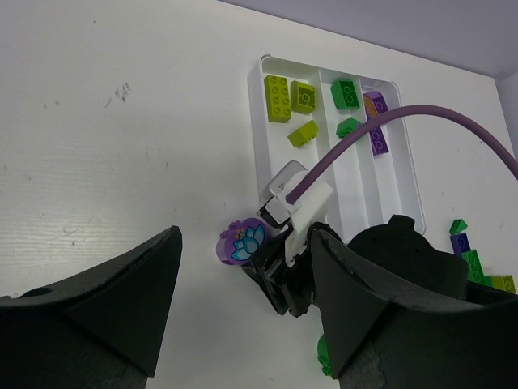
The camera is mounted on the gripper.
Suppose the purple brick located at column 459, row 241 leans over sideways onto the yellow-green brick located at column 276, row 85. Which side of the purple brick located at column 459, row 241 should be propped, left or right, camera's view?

left

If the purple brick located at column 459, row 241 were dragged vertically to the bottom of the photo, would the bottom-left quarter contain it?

no

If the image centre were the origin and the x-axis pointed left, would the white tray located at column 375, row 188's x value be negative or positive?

negative

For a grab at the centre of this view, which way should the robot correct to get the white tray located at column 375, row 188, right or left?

right

